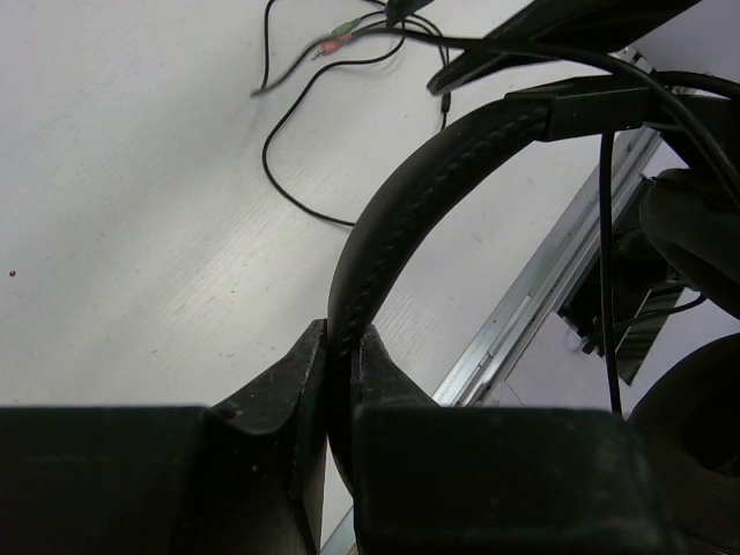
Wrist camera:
Need to know if the headband at [428, 174] is further from the camera than point [516, 230]. Return JSON. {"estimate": false}
Is point [409, 198] or is point [466, 404] the farther one from the camera? Return JSON. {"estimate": "point [466, 404]"}
Which of these is closer to the viewer: point [361, 341] or point [145, 186]? Return JSON. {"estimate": "point [361, 341]"}
How far is the headband at [428, 174] away from point [466, 404], in meters? Return JSON. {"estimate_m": 0.345}
